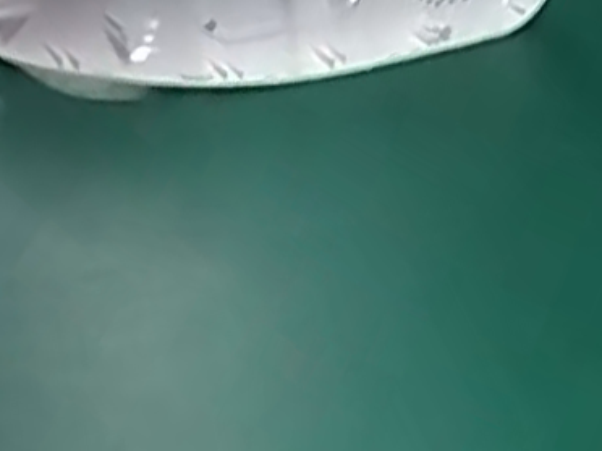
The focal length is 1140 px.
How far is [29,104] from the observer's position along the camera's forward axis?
38.4 centimetres

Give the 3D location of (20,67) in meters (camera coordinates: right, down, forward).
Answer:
(-0.094, -0.053, 0.385)

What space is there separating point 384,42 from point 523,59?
0.048 metres

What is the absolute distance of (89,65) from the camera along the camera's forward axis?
1.242 feet

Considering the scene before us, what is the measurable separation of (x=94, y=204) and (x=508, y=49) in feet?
0.500

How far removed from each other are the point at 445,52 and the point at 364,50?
0.091ft

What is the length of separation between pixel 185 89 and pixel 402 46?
7.7 cm

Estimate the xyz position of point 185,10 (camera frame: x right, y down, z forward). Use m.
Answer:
(-0.038, -0.071, 0.373)

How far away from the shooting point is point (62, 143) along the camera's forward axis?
15.22 inches

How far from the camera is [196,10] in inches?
14.70

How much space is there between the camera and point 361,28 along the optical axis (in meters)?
0.393

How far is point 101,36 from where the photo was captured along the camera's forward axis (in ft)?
1.221

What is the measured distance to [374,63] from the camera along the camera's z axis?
38.4 cm

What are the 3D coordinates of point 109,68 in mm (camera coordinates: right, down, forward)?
(-63, -51, 375)

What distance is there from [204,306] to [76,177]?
0.062m

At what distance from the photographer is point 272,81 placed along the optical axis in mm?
374

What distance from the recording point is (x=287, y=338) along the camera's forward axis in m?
0.392

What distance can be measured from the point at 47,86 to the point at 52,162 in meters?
0.027
